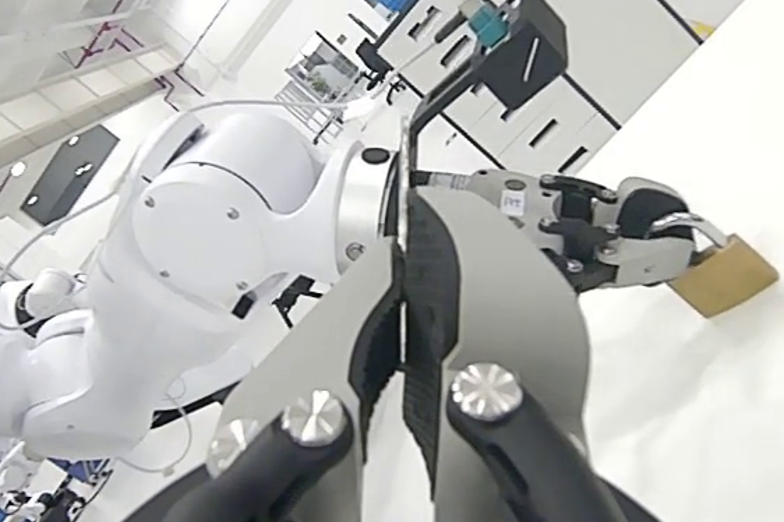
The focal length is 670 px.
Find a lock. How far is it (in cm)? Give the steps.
Pixel: (730, 278)
Opposite edges: (688, 304), (760, 256)
Span in pixels = sqrt((760 - 688)^2 + (304 - 256)^2) = 87 px
True span: about 4.3 cm
Distance = focal length * true span / span in pixels = 670 * 4.3 / 87 = 33.1 cm
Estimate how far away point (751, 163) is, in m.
0.41
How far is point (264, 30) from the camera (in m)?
6.07
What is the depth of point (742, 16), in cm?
54.9
